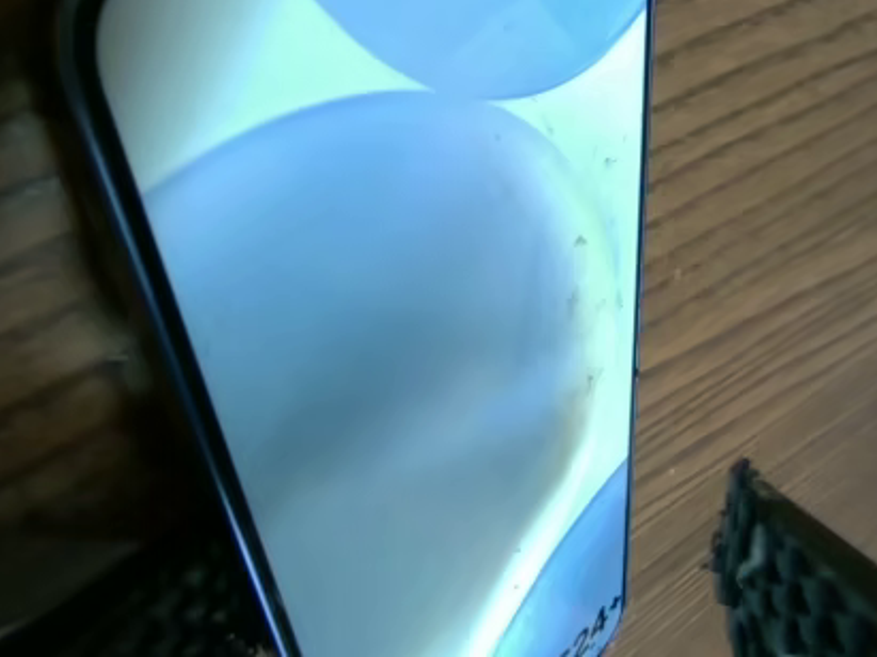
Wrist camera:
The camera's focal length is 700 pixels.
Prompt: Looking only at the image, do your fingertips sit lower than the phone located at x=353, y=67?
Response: Yes.

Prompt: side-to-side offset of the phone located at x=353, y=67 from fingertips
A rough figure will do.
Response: 1 centimeter left.

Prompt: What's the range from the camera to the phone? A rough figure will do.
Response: 7 centimeters.

